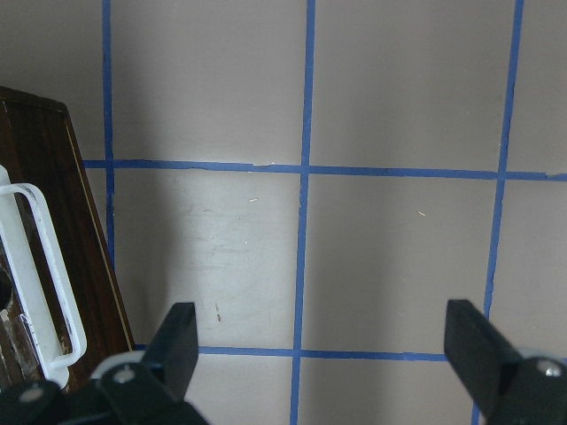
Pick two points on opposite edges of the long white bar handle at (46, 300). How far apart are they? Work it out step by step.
Physical span ≈ 17.5 cm
Endpoints: (13, 184), (68, 374)
Span in pixels = sqrt((68 - 13)^2 + (374 - 184)^2) = 198 px
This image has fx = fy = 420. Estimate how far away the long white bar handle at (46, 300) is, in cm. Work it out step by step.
Distance = focal length * physical span / span in pixels = 420 * 17.5 / 198 = 37.1 cm
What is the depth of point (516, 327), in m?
0.53
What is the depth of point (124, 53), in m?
0.48
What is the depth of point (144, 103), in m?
0.49
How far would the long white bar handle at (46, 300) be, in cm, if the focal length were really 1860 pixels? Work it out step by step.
Distance = focal length * physical span / span in pixels = 1860 * 17.5 / 198 = 164.4 cm
